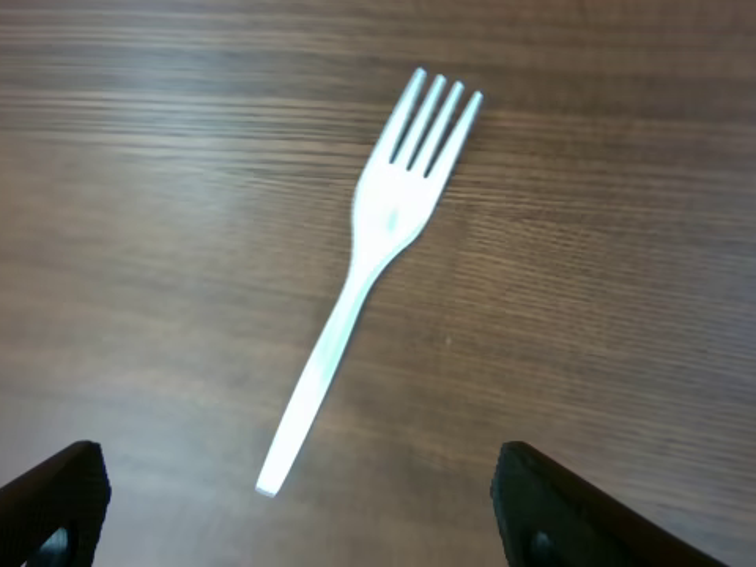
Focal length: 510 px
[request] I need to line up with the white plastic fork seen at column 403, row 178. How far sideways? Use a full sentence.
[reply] Compared with the fingertips, the white plastic fork seen at column 403, row 178 sits off to the side by 1.4 inches to the right.
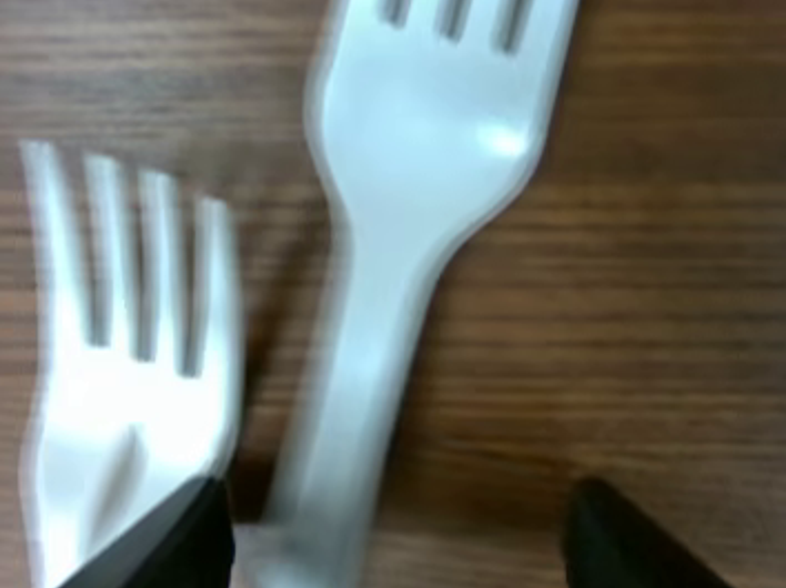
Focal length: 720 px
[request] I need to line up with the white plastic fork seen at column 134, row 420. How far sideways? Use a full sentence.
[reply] Compared with the fingertips, the white plastic fork seen at column 134, row 420 sits off to the side by 1.5 inches to the left.
